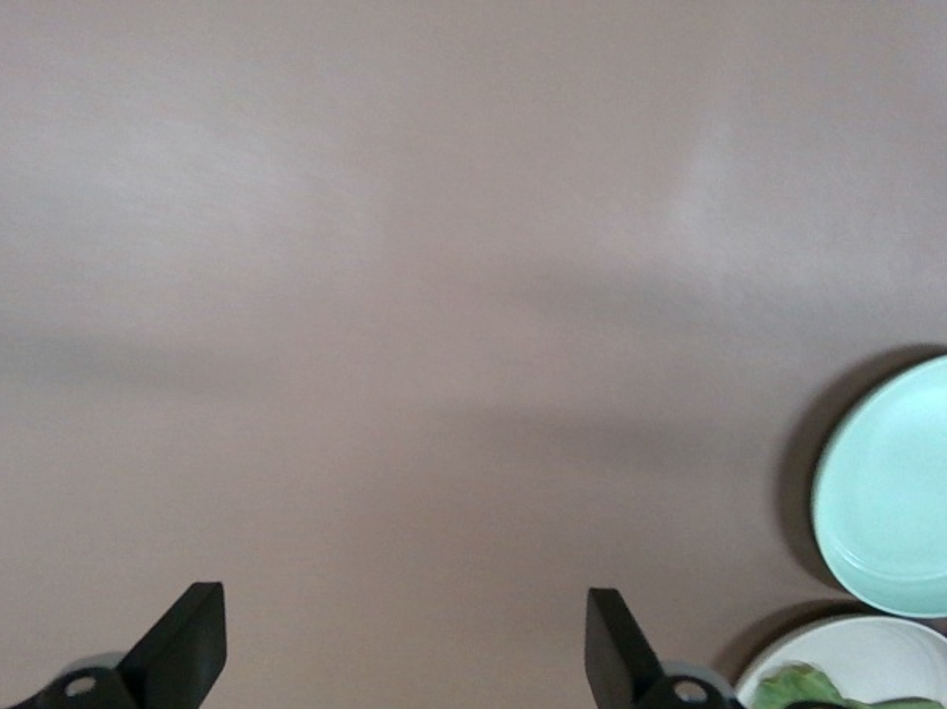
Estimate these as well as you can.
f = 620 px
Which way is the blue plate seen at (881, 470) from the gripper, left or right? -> Right.
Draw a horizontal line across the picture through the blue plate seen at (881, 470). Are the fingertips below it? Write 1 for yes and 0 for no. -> 1.
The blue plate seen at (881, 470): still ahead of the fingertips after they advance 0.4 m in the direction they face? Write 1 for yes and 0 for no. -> 0
